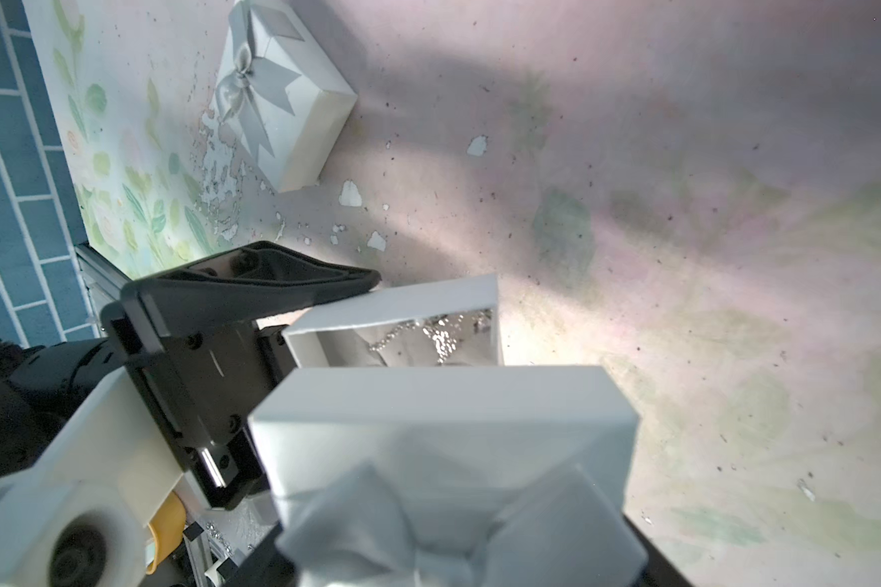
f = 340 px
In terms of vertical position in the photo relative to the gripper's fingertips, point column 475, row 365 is further up.
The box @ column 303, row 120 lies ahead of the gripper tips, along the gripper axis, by 152 millimeters.
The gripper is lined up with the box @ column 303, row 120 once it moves 82 millimeters to the left and 88 millimeters up.
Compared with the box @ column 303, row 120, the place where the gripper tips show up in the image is lower.
